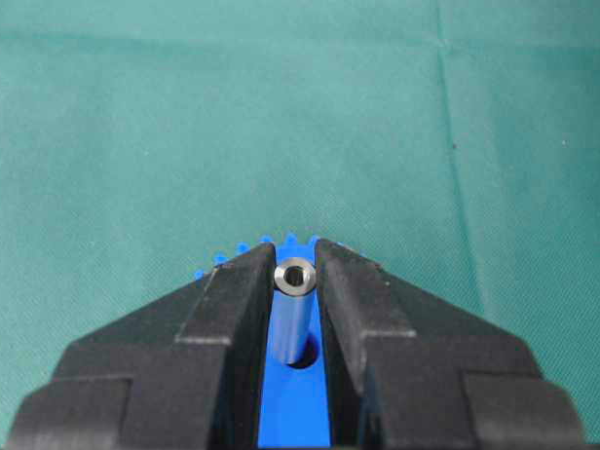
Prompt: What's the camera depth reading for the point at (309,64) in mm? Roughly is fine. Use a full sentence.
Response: The point at (309,64) lies at roughly 254 mm from the camera.

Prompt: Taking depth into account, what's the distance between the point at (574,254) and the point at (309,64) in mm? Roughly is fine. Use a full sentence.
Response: The point at (309,64) lies at a distance from the point at (574,254) of about 125 mm.

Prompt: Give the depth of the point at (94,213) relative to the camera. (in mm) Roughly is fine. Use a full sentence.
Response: The camera sees the point at (94,213) at a depth of 221 mm.

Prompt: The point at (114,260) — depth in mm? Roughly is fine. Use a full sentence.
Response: As far as I can tell, the point at (114,260) is 216 mm from the camera.

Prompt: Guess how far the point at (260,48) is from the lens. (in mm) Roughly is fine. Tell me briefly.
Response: The point at (260,48) sits 255 mm from the camera.

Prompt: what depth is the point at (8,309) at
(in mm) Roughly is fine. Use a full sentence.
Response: The camera sees the point at (8,309) at a depth of 210 mm.

